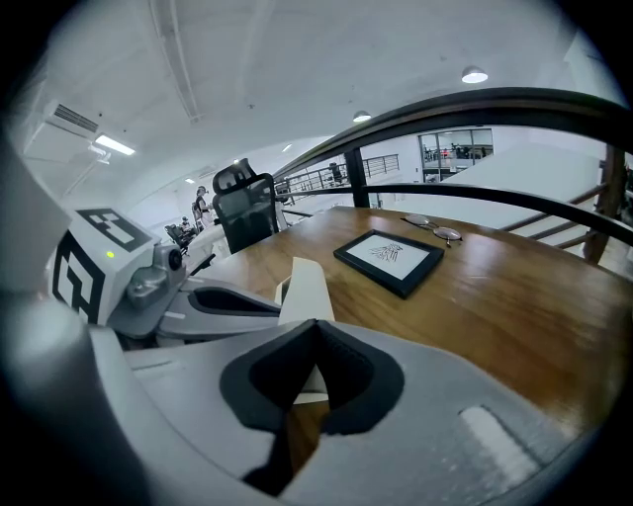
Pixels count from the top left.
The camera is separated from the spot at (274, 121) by 120.3 inches.
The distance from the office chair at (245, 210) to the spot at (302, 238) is 28.9 inches.
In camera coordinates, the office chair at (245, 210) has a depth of 37.3 inches.
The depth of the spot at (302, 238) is 16.3 inches.
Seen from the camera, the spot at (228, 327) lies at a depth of 3.3 inches.
